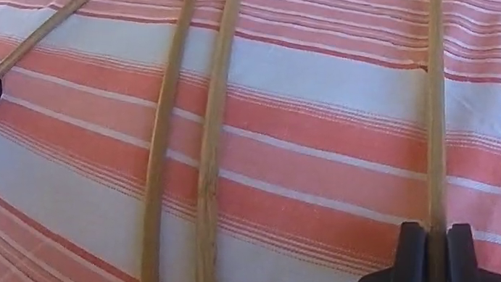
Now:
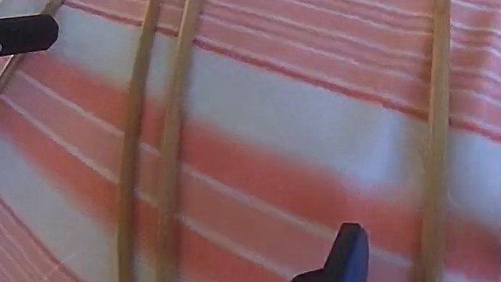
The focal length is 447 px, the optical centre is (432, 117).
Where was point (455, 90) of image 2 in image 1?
[481, 60]
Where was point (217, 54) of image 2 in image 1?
[259, 42]
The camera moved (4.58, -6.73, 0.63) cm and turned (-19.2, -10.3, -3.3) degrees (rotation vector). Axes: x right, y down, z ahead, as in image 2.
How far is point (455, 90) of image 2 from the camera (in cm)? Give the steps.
Match in image 1: (481, 60)
Lens distortion: small
With the camera's turn undone = (481, 60) rotated by (19.2, 10.3, 3.3) degrees = (584, -106)
Disparity in y = -106 - 90 = -196 px
Pixels from centre = -106 - 117 = -223 px
Depth = (focal length × move down - pixels from centre × move ahead) / disparity = (447 × (-6.73) - (-223) × 0.63) / (-196) = (-3008.31 - (-140.49)) / (-196) = -2867.82 / (-196) = 14.6 cm
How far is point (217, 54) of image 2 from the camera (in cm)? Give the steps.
Match in image 1: (259, 42)
Lens distortion: too large to triangulate
Depth by eye ≈ 15.7 cm
